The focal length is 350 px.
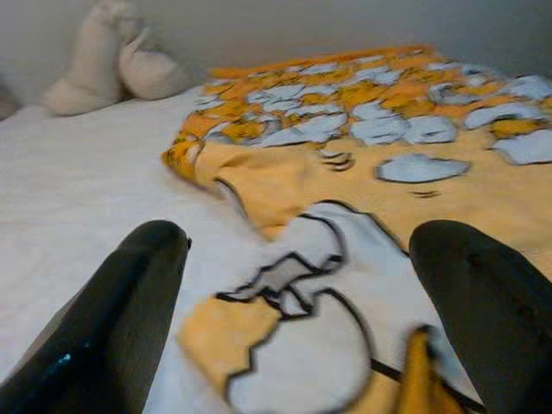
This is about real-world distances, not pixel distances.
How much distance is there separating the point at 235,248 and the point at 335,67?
2.964ft

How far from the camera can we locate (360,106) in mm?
760

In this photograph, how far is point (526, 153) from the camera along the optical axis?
0.471 meters

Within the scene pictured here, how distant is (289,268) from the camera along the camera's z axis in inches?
12.12

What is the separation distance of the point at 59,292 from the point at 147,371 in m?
0.379

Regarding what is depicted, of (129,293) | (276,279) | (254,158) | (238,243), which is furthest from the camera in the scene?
(254,158)

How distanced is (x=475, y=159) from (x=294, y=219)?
11.74 inches

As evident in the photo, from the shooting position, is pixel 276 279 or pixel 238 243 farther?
pixel 238 243

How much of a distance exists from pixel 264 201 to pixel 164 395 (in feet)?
0.716

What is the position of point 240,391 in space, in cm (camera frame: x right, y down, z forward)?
(-2.4, 12.9, 24.7)

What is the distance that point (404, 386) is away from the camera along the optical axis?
7.82 inches

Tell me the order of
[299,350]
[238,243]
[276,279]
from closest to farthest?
[299,350]
[276,279]
[238,243]

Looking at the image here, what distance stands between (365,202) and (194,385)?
0.718 ft

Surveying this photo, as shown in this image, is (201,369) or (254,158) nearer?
(201,369)

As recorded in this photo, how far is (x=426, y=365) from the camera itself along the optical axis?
199mm

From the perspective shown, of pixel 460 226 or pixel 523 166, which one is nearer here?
pixel 460 226

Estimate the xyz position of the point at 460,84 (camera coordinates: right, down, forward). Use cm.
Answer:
(41.3, -26.7, 78.1)

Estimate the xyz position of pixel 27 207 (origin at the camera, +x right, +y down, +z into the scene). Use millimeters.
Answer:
(-413, 3, 592)

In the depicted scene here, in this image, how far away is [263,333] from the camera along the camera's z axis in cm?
27.7

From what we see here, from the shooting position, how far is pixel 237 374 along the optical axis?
25.7 centimetres

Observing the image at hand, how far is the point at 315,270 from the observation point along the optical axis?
294 millimetres

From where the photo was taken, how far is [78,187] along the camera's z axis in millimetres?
631

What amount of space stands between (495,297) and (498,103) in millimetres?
702
